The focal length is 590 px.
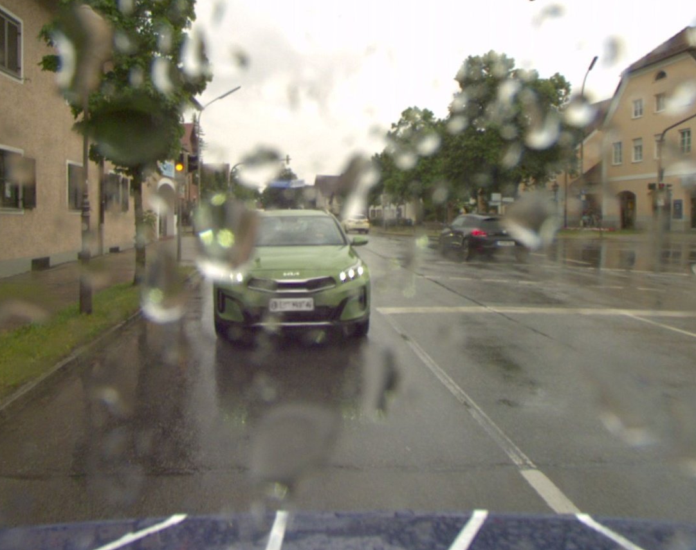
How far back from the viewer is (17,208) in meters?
12.0

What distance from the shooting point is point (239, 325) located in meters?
6.15

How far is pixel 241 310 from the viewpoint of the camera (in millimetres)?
6113

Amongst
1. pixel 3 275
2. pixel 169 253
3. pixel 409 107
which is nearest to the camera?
pixel 3 275

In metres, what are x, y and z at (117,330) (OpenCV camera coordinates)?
(-3.02, 0.72, 7.36)

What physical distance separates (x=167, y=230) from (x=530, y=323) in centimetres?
2174

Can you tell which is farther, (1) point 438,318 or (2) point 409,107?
(2) point 409,107

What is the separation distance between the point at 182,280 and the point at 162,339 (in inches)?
195

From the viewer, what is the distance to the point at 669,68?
39826mm

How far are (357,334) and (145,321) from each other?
3729 millimetres

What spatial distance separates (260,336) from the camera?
638cm

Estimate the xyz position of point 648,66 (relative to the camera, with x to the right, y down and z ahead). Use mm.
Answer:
(20124, -14316, 41287)

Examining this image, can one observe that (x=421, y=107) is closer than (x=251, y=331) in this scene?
No

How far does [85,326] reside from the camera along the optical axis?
7.52m

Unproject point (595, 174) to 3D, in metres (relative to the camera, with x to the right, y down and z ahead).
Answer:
(20.17, -8.56, 50.81)

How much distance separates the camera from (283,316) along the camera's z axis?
6090 mm

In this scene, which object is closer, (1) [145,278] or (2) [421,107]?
(1) [145,278]

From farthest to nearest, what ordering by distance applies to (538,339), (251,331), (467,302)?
(467,302), (538,339), (251,331)

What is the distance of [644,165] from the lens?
140 feet

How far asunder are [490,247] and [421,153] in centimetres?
4638

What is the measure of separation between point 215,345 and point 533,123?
3883 cm

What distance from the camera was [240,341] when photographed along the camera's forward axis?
20.4ft

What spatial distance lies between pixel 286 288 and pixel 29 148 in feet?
31.3
